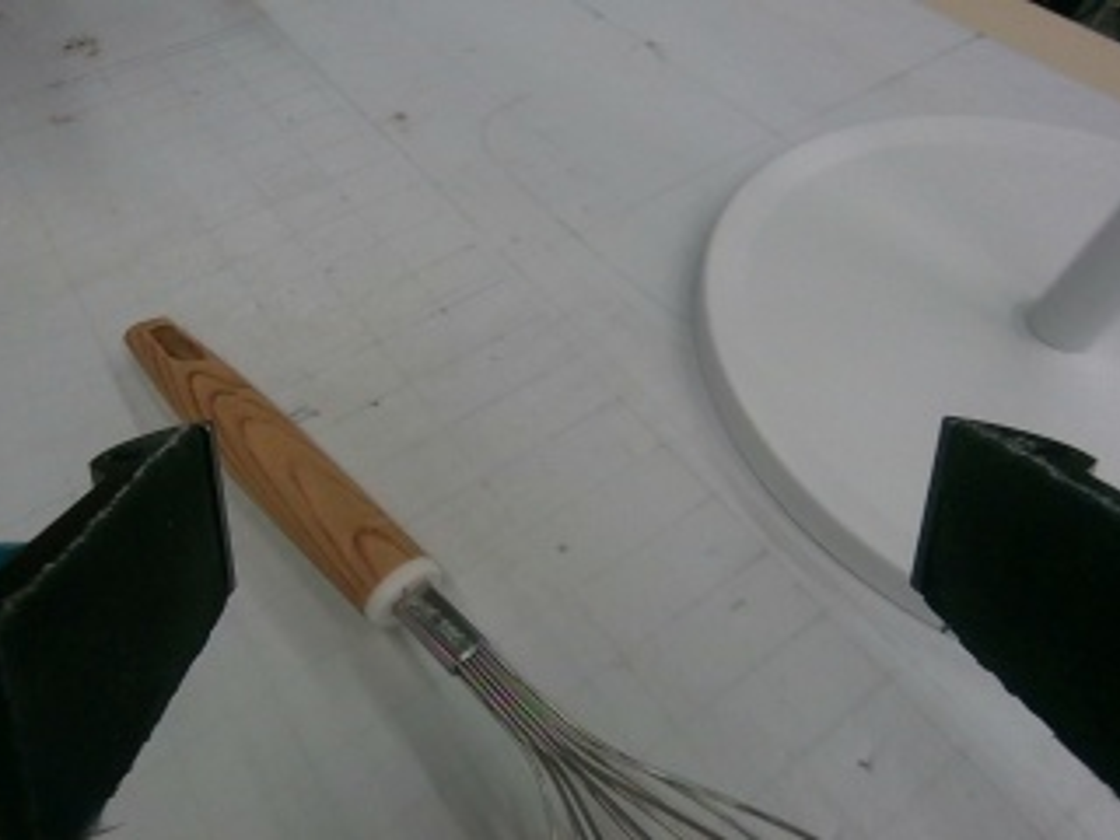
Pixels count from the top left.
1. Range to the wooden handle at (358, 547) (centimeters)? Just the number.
16.8
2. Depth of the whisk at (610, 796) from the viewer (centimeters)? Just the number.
15.9
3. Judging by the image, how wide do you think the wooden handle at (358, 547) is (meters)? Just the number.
0.019
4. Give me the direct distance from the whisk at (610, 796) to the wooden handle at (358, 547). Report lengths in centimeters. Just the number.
7.5
